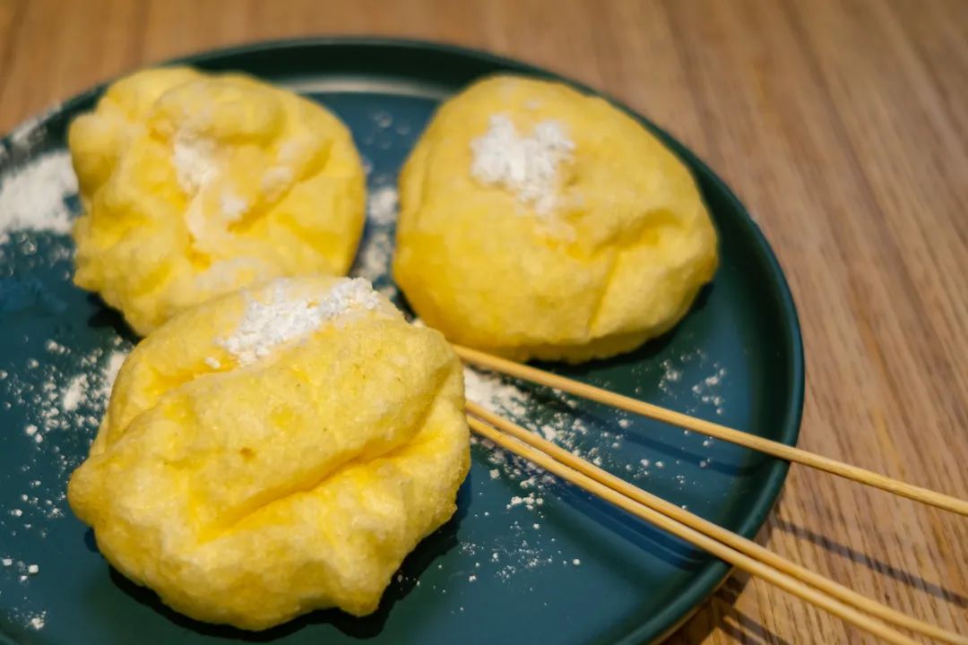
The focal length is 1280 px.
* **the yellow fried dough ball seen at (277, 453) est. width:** 80 mm
